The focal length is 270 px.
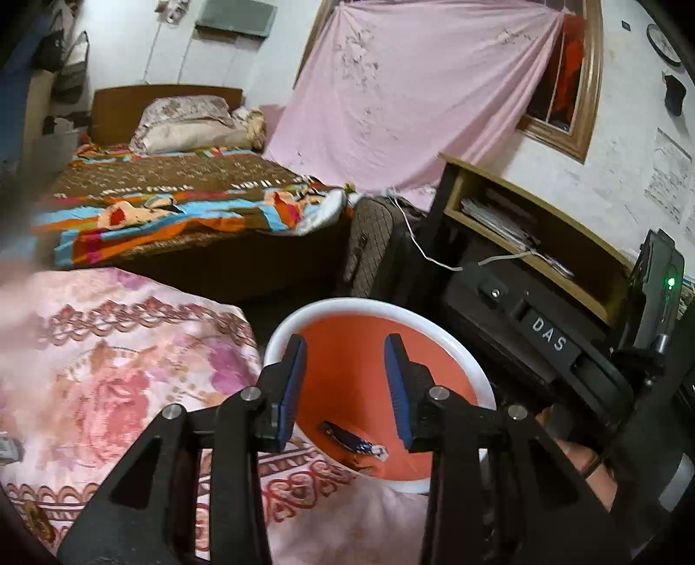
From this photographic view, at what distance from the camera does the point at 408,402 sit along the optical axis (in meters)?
0.076

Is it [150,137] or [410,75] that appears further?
[150,137]

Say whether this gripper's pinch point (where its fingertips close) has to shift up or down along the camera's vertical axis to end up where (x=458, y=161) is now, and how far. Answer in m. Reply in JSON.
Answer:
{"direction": "up", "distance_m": 0.319}

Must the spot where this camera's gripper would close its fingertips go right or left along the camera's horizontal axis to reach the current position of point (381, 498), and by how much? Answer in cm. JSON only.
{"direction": "right", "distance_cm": 2.6}

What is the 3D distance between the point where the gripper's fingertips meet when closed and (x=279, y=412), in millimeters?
62

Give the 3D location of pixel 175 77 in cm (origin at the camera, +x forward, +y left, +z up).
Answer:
(147.4, 145.7, 173.7)

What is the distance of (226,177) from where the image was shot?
1.068 m

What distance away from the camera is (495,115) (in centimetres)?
73.8

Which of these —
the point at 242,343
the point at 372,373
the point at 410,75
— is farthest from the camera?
the point at 410,75

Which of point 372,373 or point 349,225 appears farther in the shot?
point 349,225

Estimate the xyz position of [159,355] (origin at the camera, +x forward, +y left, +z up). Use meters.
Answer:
(0.164, 0.141, -0.060)

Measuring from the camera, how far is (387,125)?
109.7 cm

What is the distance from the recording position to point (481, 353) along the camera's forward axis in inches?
37.53

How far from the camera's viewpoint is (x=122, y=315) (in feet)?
0.578

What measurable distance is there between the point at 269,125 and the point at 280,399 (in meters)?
2.178

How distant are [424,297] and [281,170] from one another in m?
0.996

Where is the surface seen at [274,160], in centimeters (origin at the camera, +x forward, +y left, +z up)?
(155.4, 43.7, 74.5)

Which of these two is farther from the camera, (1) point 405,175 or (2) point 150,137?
(2) point 150,137

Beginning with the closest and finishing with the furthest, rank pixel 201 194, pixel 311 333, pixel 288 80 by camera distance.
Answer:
pixel 311 333 → pixel 201 194 → pixel 288 80

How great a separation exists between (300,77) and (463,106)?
3.803ft

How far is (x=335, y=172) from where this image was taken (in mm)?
1347

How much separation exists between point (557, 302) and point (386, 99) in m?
1.118

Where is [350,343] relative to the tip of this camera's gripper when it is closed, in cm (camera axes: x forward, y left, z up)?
(26.4, -1.1, -6.5)

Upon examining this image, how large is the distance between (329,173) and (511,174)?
0.917 metres

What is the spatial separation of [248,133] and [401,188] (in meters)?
1.415

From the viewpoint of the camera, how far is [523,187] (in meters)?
0.749

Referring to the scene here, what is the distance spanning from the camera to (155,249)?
486 mm
